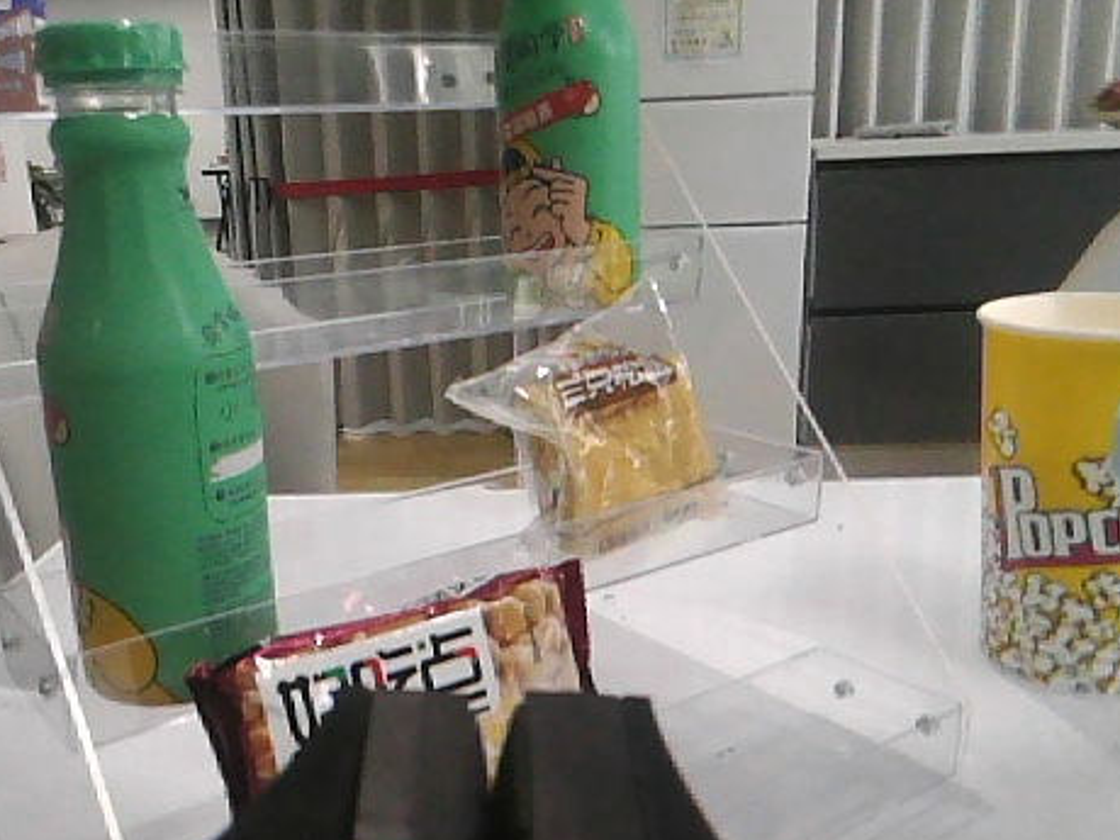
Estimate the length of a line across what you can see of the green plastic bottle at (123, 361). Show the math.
Actual size ≈ 6.2 cm
Edge pixels: (39, 373), (249, 345)
Size in pixels = √((249 - 39)² + (373 - 345)²) = 212 px
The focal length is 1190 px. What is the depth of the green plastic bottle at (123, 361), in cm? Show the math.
Depth = focal length × actual size / size in pixels = 1190 × 6.2 / 212 = 34.8 cm
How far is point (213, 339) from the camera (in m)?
0.361
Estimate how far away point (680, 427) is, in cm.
50.3
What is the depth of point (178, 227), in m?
0.359
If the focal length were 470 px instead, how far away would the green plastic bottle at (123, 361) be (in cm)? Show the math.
Depth = focal length × actual size / size in pixels = 470 × 6.2 / 212 = 13.7 cm
